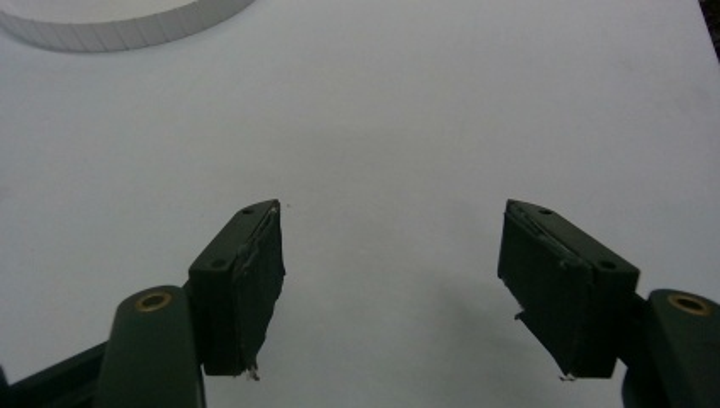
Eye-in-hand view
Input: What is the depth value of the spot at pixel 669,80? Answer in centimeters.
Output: 18.3 cm from the camera.
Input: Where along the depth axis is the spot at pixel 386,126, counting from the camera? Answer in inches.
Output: 6.5 in from the camera.
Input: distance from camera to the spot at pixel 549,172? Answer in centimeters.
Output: That's 15.3 cm.
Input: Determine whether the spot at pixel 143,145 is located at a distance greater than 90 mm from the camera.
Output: Yes
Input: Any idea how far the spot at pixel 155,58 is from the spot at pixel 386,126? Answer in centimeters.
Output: I get 12.6 cm.
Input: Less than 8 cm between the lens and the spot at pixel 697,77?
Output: No
